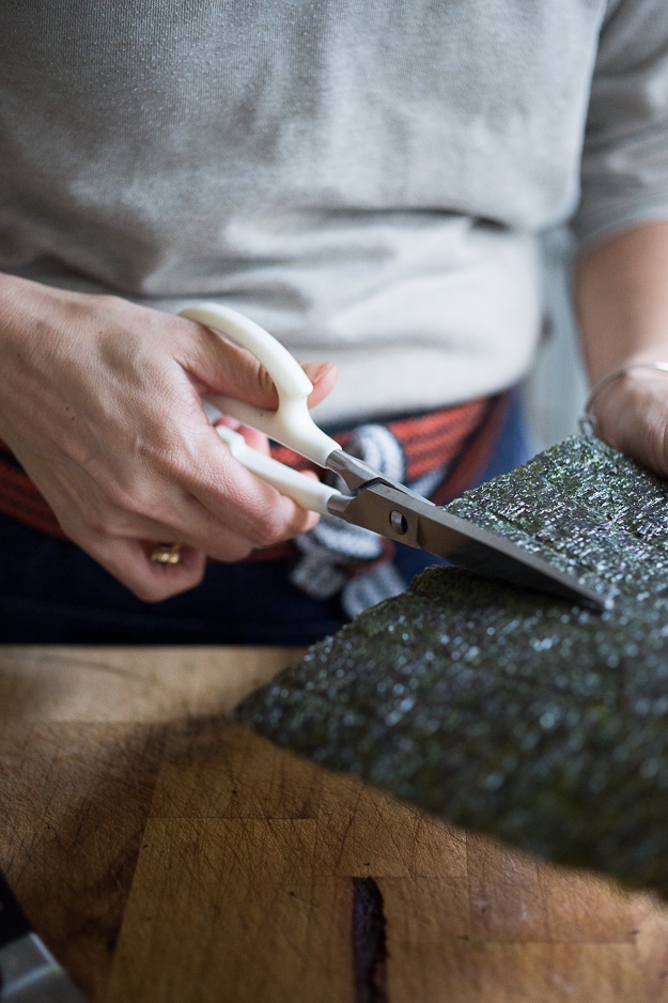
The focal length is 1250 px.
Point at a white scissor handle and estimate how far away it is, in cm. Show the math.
Pixel: (284, 380)
Opposite edges: (207, 303), (325, 465)
Apparent size = √((325 - 207)² + (465 - 303)²) = 200 px
True size ≈ 7.5 cm
Depth = focal length × true size / apparent size = 1250 × 7.5 / 200 = 46.9 cm
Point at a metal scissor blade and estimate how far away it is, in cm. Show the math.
Pixel: (456, 540)
Opposite edges: (337, 497), (608, 602)
Apparent size = √((608 - 337)² + (602 - 497)²) = 291 px
True size ≈ 9.8 cm
Depth = focal length × true size / apparent size = 1250 × 9.8 / 291 = 42.1 cm
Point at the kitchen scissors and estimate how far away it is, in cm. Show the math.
Pixel: (360, 477)
Opposite edges: (181, 313), (607, 605)
Apparent size = √((607 - 181)² + (605 - 313)²) = 516 px
True size ≈ 18.7 cm
Depth = focal length × true size / apparent size = 1250 × 18.7 / 516 = 45.3 cm
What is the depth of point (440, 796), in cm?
36.5
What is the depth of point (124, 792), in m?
0.46
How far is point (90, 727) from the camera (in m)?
0.49
